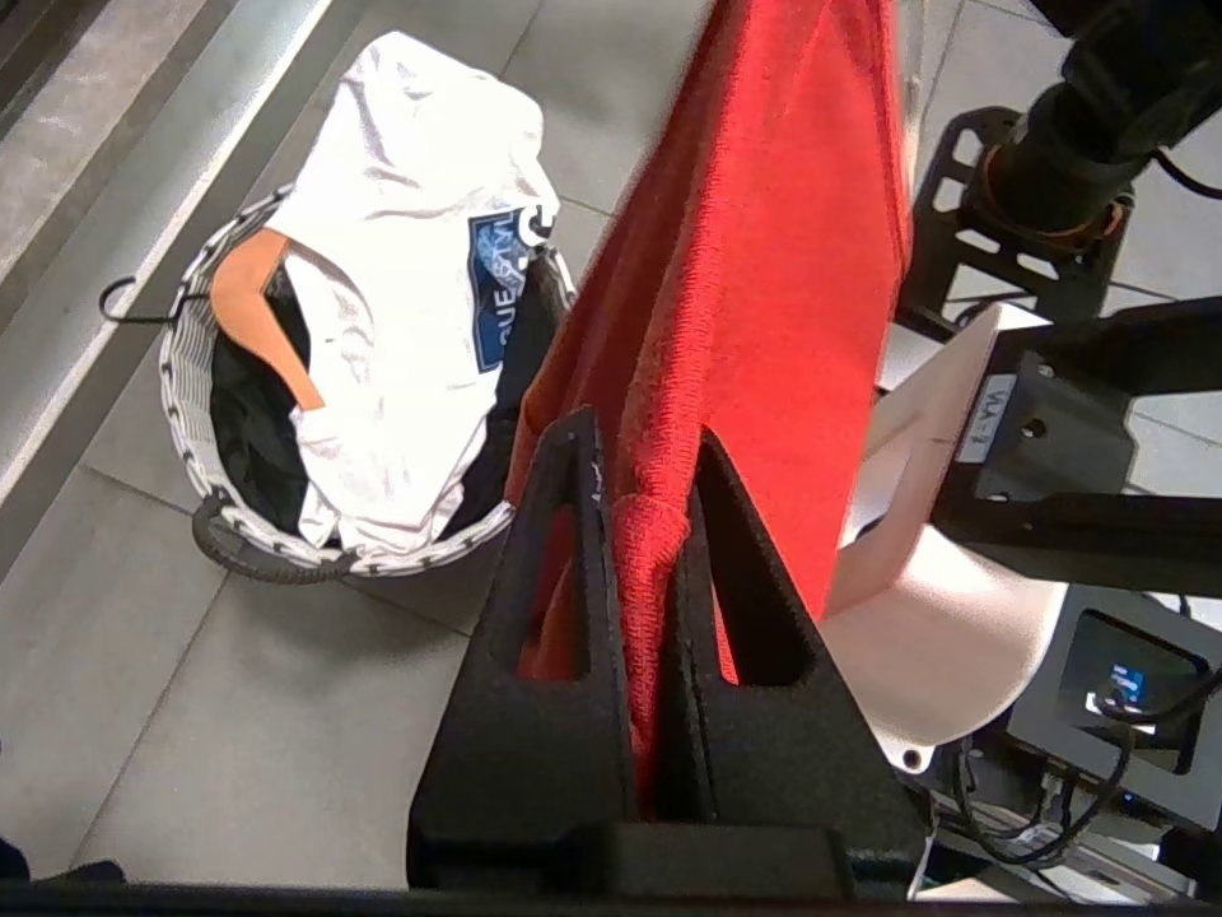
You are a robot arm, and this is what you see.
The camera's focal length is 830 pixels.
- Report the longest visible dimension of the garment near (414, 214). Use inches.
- 16.9 inches.
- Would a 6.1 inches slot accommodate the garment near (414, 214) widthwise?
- No.
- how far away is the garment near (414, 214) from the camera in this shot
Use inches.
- 28.0 inches.
